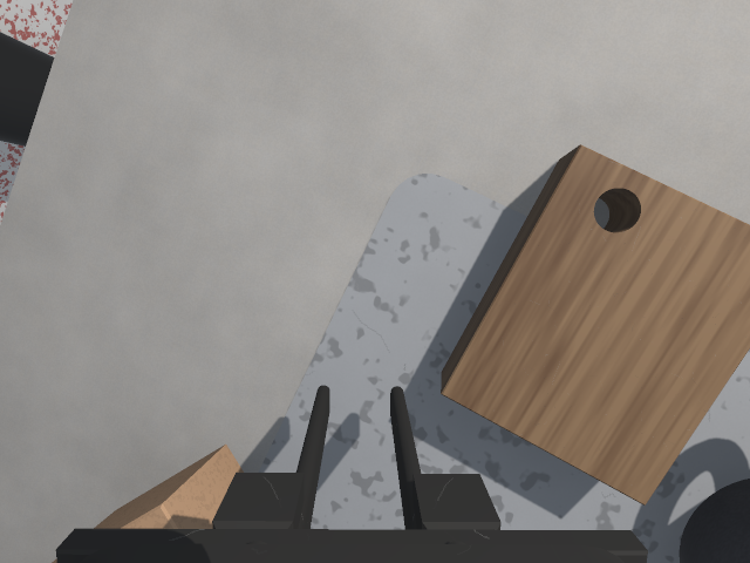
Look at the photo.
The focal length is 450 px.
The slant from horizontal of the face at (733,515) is 81 deg.
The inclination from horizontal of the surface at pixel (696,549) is 81 deg.
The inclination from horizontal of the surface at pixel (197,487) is 90 deg.
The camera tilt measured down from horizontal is 80 deg.
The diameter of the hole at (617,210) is 1.4 cm.
